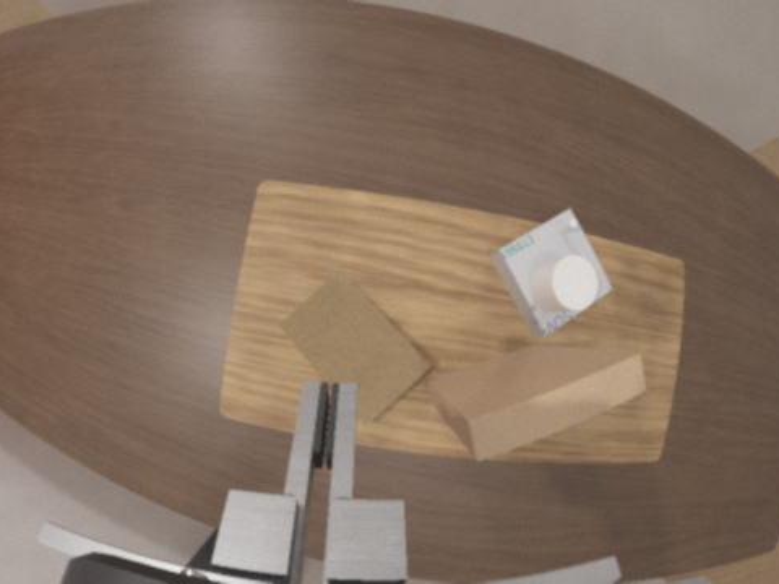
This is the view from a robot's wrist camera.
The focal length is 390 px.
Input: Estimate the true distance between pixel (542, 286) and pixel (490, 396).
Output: 0.120 metres.
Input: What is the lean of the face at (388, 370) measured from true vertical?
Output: 80°.
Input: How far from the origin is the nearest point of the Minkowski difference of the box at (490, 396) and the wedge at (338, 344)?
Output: 0.008 metres.
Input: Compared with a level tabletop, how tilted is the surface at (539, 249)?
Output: 0°.
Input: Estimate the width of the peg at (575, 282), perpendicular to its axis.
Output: 0.042 metres.
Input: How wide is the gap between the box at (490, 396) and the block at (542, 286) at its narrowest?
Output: 0.008 metres.
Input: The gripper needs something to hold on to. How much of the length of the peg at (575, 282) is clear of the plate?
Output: 0.042 metres.
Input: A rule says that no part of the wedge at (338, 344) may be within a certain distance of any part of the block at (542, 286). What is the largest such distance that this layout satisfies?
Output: 0.097 metres.
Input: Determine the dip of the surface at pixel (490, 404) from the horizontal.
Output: 89°.
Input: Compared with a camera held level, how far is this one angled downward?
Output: 84°.
